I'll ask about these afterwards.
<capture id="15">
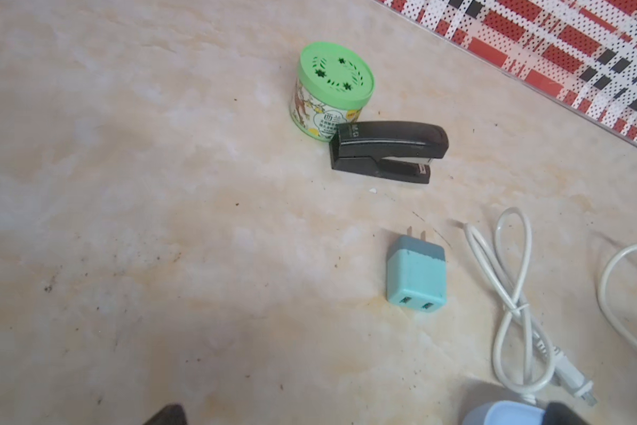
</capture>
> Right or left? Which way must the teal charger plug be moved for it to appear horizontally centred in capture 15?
Left.
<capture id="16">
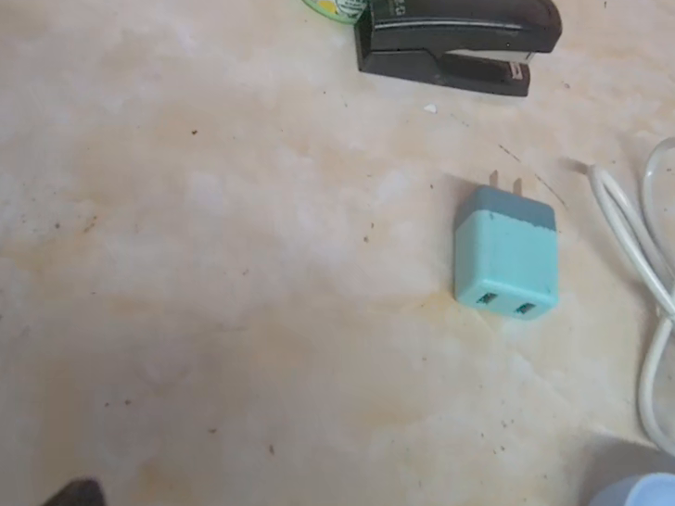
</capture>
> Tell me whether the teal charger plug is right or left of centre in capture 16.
Right.
